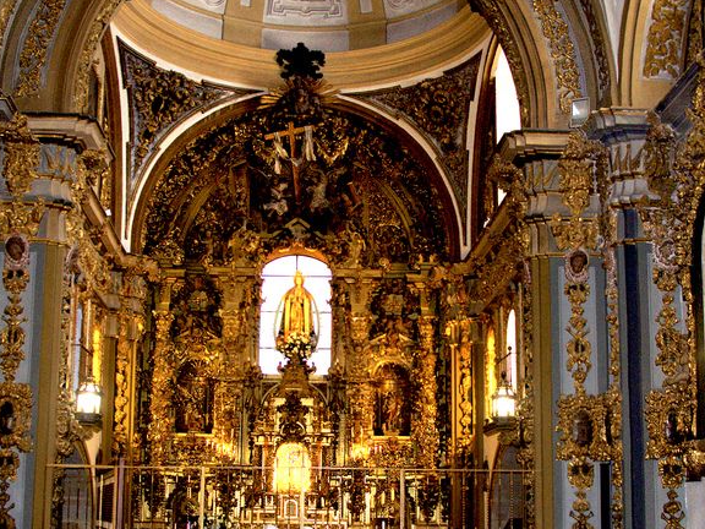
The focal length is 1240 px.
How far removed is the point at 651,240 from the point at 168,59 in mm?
11630

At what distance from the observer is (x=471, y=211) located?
917 inches

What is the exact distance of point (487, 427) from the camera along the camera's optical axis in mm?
20491

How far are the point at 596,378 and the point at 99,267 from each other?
873 centimetres

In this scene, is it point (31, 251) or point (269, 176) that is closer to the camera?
point (31, 251)

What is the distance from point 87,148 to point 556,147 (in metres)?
5.81

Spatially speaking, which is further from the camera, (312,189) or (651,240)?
(312,189)

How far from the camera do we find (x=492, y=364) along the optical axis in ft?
68.5

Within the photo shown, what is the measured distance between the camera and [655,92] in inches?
547

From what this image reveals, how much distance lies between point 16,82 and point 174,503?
1013cm

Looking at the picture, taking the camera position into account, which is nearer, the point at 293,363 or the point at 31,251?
the point at 31,251

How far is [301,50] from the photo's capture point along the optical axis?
74.6 ft

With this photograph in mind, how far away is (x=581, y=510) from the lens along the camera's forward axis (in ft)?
46.4

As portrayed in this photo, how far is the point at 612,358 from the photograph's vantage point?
13.7 m

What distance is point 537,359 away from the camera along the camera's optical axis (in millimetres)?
15053

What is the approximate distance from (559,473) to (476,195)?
9.24m

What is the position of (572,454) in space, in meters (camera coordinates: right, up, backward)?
(2.51, -2.18, -14.21)

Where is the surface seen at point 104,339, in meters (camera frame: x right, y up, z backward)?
(-4.28, -1.30, -21.29)

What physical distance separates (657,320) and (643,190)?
4.96 feet

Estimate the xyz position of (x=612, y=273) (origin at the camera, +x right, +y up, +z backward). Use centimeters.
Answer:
(290, -10, -1386)

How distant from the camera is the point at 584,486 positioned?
558 inches
